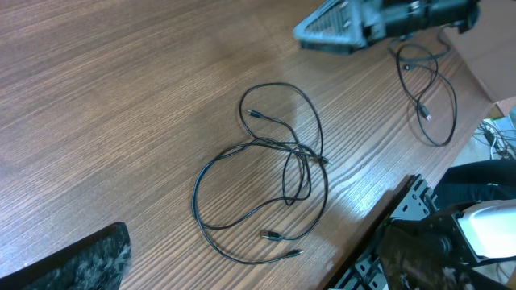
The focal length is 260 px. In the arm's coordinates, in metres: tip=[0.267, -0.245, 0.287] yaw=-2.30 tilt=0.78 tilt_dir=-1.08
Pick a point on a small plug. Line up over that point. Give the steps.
Small plug: at (269, 234)
Going straight down, the gripper lands at: (189, 220)
Gap right in the picture ≈ 0.124 m
Gap up in the picture ≈ -0.020 m
Picture right, in the arm's axes = (cos(yaw), sin(yaw)) = (cos(-2.30), sin(-2.30)) = (-0.666, -0.746)
Picture up, in the arm's axes = (-sin(yaw), cos(yaw)) = (0.746, -0.666)
Move = gap right * picture right + gap up * picture up = 0.124 * (-0.666, -0.746) + (-0.020) * (0.746, -0.666) = (-0.098, -0.079) m
Target = tip + move = (0.267, -0.245) + (-0.098, -0.079) = (0.169, -0.324) m
Distance to move = sqrt((-0.098)^2 + (-0.079)^2) = 0.126 m
Lined up already (within 0.02 m)? 0.126 >= 0.02, so no
